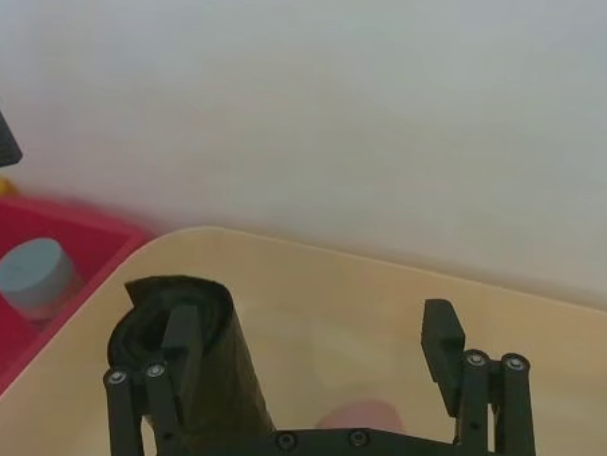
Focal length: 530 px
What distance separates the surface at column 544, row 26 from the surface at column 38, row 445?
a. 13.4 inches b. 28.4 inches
a. 13.4 inches

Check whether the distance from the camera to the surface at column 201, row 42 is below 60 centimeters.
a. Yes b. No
a. Yes

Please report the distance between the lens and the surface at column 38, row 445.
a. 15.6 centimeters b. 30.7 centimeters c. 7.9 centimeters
b. 30.7 centimeters

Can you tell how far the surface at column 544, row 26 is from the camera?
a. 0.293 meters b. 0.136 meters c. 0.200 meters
c. 0.200 meters

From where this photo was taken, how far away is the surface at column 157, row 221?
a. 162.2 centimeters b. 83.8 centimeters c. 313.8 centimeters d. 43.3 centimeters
d. 43.3 centimeters

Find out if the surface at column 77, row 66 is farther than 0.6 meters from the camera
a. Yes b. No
b. No

